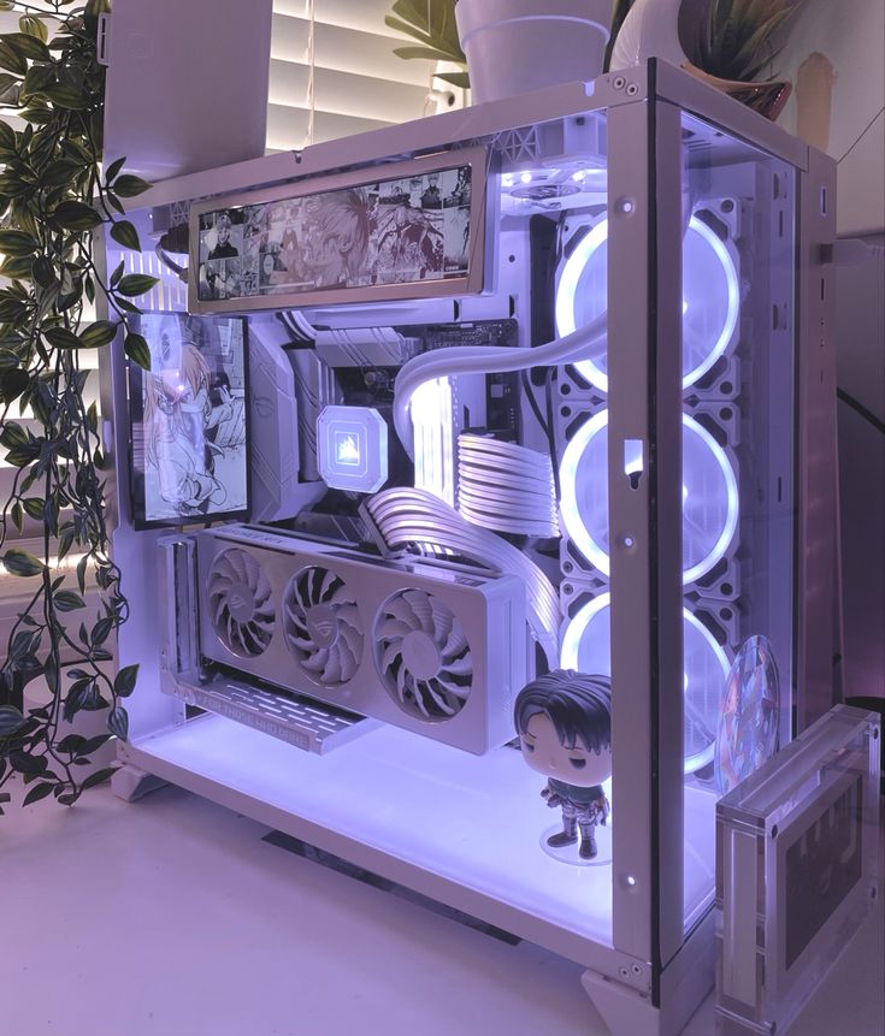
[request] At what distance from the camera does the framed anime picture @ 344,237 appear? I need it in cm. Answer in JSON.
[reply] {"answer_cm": 89.3}
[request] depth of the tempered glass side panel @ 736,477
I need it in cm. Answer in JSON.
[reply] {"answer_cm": 87.6}
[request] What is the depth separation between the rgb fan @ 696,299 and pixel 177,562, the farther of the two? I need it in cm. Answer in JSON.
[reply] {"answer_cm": 24.5}
